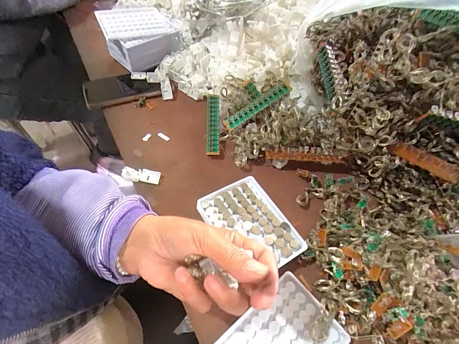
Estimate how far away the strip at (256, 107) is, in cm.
41.8
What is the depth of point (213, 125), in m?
0.436
